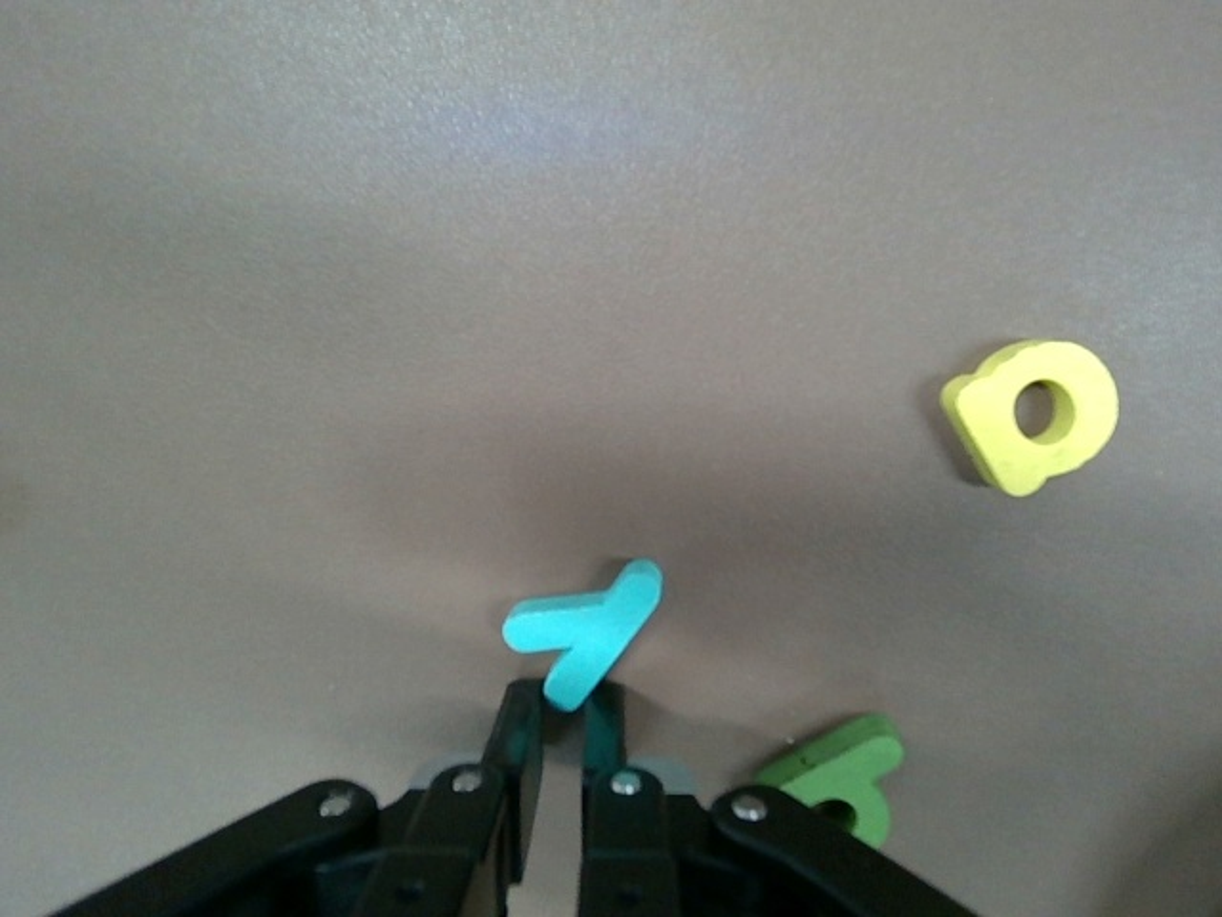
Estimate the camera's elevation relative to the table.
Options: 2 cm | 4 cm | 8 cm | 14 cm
14 cm
